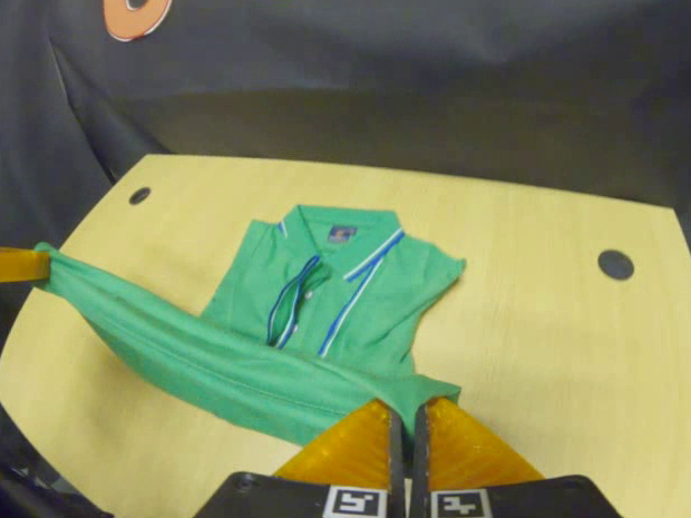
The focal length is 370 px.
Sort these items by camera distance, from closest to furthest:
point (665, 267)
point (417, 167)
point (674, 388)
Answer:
point (674, 388) < point (665, 267) < point (417, 167)

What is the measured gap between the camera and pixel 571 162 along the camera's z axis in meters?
0.411

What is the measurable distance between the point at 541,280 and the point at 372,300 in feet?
0.681

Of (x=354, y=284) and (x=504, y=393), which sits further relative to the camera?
(x=354, y=284)

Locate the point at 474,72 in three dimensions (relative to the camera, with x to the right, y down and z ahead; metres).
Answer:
(0.141, -0.247, 0.343)

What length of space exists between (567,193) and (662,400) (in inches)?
14.93

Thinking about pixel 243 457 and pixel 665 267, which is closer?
pixel 243 457

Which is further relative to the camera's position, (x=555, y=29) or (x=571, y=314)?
(x=571, y=314)

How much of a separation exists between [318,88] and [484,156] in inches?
10.36

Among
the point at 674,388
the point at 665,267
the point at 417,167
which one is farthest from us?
the point at 417,167

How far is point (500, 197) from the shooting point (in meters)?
0.491

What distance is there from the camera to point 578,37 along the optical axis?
24.4 cm

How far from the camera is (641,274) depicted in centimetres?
34.9

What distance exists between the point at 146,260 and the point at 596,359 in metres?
0.636

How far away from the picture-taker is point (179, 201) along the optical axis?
60.8 cm

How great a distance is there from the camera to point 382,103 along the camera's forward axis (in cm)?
43.2

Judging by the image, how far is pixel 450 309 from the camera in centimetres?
38.5

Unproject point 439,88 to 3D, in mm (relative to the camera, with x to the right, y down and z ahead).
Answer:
(108, -237, 380)

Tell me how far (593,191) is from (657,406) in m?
0.377

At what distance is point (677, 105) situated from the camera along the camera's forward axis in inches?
9.57

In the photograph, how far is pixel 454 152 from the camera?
0.480 m

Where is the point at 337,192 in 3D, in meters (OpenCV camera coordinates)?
(-0.015, -0.119, 0.557)

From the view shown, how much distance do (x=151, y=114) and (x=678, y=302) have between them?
98.8cm
